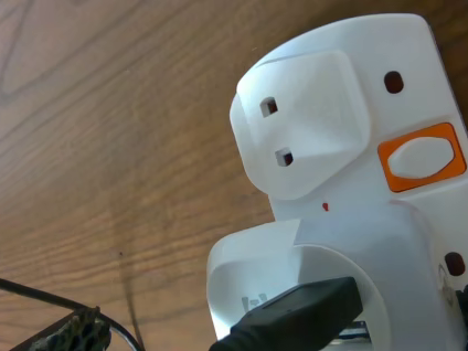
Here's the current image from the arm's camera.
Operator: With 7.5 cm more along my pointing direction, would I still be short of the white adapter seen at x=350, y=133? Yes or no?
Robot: No
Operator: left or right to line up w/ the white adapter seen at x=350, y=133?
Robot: Right
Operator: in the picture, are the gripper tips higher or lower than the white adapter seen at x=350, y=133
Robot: Lower
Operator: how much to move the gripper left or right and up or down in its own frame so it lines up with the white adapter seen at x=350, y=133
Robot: Right 2.6 cm and up 4.4 cm
